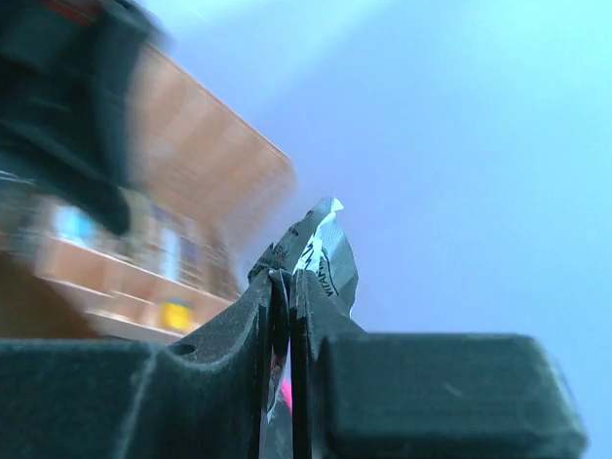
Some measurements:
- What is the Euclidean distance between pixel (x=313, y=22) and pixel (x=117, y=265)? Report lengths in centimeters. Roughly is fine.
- 63 centimeters
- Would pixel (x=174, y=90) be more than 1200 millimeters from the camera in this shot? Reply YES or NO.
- NO
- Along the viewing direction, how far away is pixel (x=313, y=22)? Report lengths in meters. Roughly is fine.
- 0.82 meters
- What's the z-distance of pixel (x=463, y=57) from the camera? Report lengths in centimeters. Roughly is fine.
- 73 centimeters
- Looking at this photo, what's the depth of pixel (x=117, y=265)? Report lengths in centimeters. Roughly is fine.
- 54 centimeters
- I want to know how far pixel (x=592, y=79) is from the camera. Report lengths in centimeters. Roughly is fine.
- 62 centimeters
